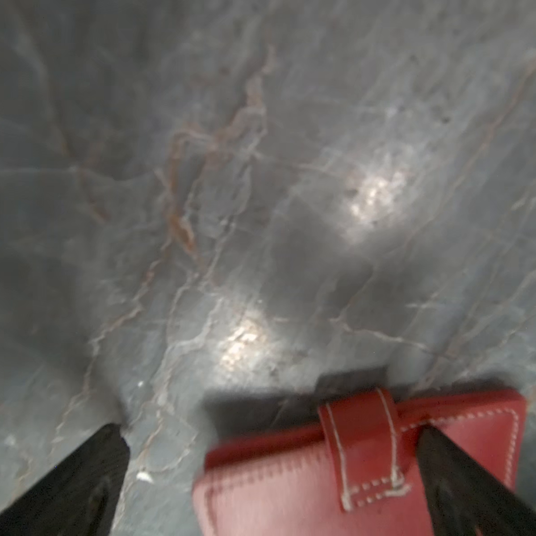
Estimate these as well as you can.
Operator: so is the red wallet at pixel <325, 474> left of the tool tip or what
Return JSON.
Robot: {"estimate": false}
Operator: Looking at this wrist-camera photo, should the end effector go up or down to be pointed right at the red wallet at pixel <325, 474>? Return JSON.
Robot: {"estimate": "down"}
